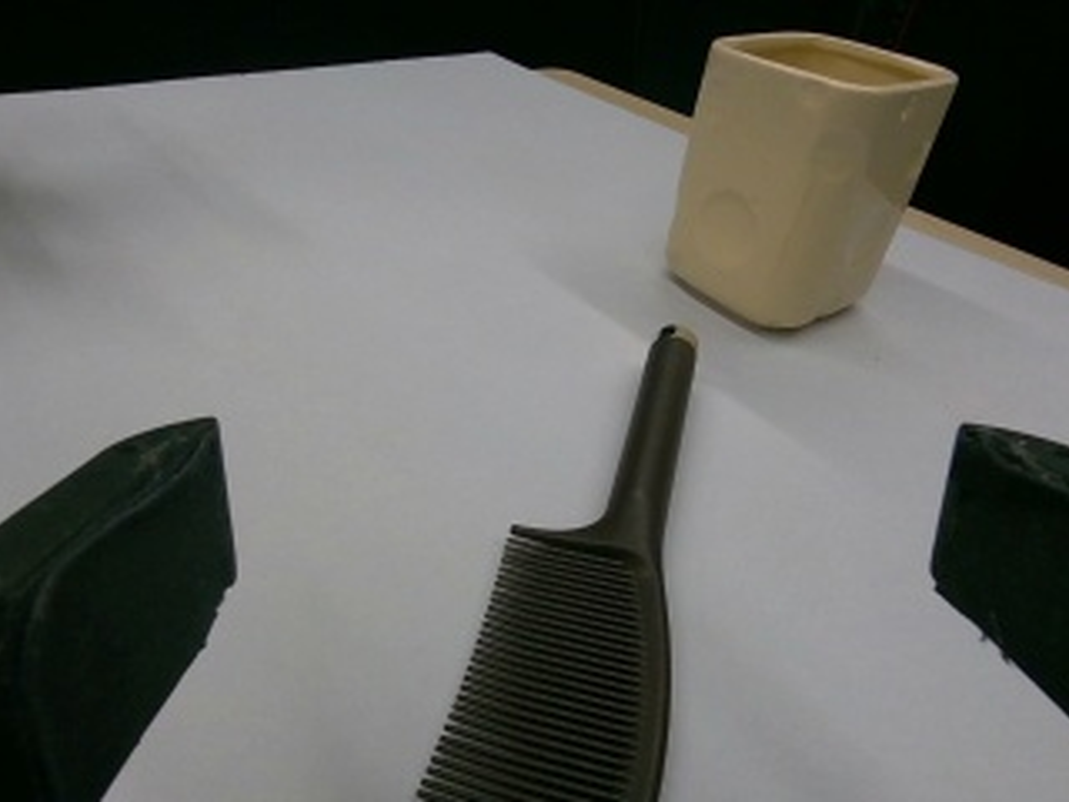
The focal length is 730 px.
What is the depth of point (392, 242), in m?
0.37
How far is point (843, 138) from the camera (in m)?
0.27
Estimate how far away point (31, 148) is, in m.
0.42
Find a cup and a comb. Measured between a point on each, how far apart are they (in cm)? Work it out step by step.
Cup: at (806, 178), depth: about 28.1 cm
Comb: at (599, 636), depth: about 19.0 cm
Gap across the image: about 17.3 cm
Depth gap = 28.1 - 19.0 = 9.1 cm
Straight-line distance = sqrt(gap across the image^2 + depth gap^2) = sqrt(17.3^2 + 9.1^2) = 19.5 cm
